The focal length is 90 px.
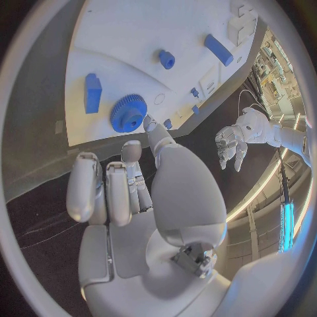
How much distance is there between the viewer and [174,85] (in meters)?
0.121

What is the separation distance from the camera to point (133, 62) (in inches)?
2.47

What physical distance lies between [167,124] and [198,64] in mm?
149

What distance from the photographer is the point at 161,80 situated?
0.325 feet

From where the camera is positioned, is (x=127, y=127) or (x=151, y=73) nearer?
(x=151, y=73)

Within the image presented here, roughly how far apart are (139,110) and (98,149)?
11.6 cm

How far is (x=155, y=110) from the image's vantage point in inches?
6.93

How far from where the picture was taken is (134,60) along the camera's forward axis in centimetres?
6.1

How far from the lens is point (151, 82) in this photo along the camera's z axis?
107mm

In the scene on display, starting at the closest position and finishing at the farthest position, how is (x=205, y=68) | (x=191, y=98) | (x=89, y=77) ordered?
(x=89, y=77) → (x=205, y=68) → (x=191, y=98)

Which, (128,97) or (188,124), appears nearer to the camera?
(128,97)

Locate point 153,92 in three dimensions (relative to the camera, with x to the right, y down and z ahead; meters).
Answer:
(-0.003, -0.085, 0.127)

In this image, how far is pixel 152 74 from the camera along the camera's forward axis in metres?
0.086

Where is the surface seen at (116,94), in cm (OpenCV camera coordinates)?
(-4.8, -6.3, 9.4)

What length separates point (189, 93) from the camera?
0.189 metres

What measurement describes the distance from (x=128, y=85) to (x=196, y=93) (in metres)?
0.165

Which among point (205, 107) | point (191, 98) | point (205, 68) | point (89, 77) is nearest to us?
point (89, 77)

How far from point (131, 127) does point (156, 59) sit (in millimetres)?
83

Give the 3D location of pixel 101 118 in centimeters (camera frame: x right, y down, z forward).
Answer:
(-7.7, -4.5, 10.8)

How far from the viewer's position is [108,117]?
0.116 meters

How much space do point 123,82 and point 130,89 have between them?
0.015m

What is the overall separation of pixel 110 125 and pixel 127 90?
2.26 inches

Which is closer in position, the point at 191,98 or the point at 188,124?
the point at 191,98
